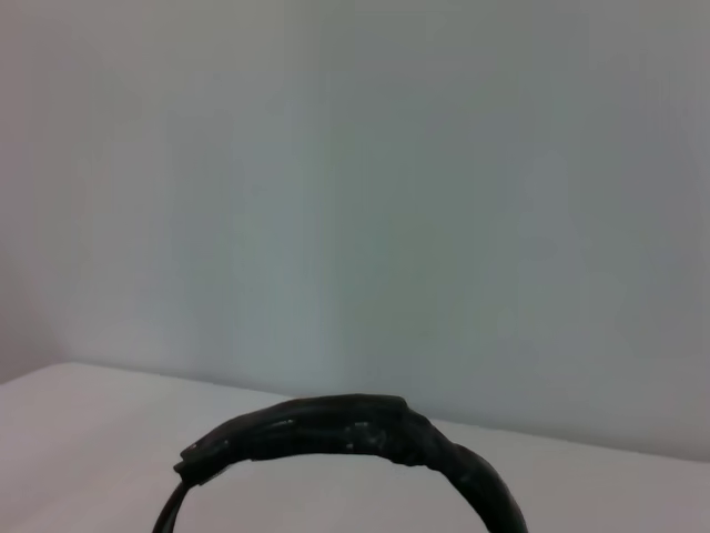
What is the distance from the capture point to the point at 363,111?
0.475m

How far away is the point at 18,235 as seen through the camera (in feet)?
2.487

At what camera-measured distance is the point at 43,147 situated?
0.682 metres

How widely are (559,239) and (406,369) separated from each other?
16.4 cm

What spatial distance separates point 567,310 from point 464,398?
0.111 metres

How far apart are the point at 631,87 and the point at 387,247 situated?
19.8 centimetres

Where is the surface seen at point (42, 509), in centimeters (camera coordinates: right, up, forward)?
(-21.1, -15.9, 44.8)

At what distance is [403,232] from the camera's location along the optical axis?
1.606ft

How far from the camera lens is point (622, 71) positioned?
379 millimetres

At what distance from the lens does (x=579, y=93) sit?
395 millimetres

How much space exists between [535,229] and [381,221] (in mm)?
116

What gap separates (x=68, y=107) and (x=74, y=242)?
14.2cm

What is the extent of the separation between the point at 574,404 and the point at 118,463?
33.0 cm

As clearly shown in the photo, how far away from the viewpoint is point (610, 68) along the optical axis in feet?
1.253

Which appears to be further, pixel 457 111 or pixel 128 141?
pixel 128 141

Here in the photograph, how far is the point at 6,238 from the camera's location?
30.38 inches

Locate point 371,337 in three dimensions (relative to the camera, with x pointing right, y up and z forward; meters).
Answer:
(0.007, -0.055, 0.535)

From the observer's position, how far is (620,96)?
0.384 meters

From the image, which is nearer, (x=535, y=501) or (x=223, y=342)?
(x=535, y=501)

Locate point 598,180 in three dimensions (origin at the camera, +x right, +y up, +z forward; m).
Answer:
(0.142, 0.053, 0.406)
